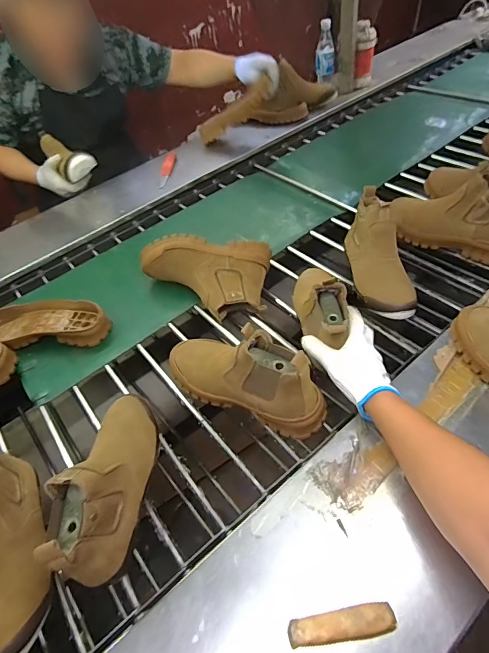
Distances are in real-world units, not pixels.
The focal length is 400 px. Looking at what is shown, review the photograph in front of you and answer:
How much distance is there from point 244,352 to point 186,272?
332mm

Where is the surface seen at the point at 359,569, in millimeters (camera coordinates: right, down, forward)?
(134, 283, 464)

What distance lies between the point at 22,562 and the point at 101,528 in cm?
11.8

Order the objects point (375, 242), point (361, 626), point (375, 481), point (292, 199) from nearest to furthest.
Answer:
1. point (361, 626)
2. point (375, 481)
3. point (375, 242)
4. point (292, 199)

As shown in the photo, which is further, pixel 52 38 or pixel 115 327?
pixel 52 38

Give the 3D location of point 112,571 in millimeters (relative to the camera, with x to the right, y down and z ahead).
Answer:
(-161, 299, 485)

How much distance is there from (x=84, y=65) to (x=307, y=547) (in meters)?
1.358

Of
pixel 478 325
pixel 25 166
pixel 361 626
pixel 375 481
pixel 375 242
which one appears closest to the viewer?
pixel 361 626

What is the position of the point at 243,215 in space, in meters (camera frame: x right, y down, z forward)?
(-0.003, -0.292, 1.055)

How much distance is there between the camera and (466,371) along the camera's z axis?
24.05 inches

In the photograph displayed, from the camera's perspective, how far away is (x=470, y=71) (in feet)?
5.241

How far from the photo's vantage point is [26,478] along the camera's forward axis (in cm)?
57.8

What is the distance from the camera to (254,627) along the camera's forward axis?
445 mm

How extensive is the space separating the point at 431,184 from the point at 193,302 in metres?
0.645

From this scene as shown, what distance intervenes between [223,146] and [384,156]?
0.520 m

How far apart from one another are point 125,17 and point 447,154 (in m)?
1.900

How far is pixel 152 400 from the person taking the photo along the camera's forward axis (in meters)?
1.052

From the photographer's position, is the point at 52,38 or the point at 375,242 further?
the point at 52,38

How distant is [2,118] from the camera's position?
1.179 metres

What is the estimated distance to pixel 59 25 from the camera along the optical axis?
3.505 ft

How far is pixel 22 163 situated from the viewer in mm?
1257

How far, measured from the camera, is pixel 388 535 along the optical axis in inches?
18.85
